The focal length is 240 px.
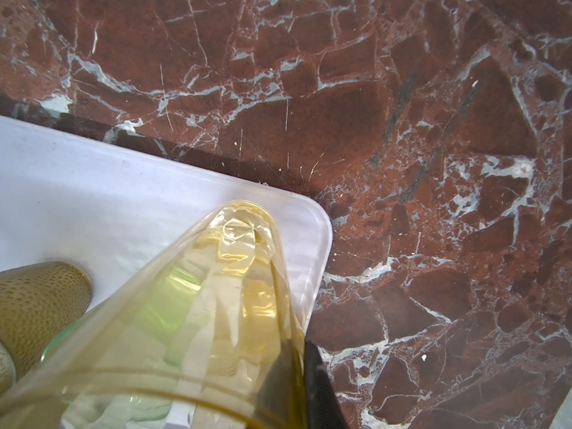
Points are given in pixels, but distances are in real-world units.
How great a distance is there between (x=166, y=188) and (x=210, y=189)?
3.5 centimetres

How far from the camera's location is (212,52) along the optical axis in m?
0.181

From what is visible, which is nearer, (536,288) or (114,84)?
(114,84)

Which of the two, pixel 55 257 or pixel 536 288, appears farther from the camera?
pixel 536 288

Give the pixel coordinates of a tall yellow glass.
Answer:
(200, 315)

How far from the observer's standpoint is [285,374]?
76mm

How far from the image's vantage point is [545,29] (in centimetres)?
18.7

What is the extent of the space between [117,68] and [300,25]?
0.451 ft

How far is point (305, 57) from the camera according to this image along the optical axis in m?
0.185

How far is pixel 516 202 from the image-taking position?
0.220 m

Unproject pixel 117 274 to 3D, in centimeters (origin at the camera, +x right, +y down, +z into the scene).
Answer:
(-14.7, 4.9, 21.5)

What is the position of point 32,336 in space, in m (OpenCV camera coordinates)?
(-0.155, 0.069, 0.152)

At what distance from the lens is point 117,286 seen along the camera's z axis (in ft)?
0.715

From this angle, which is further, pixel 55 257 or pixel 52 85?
pixel 55 257

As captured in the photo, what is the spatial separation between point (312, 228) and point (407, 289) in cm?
11.7

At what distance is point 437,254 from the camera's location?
0.228m

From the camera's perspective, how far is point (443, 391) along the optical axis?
0.268 m

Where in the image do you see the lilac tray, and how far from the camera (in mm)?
(70,193), 197 mm

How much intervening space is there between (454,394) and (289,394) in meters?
0.309
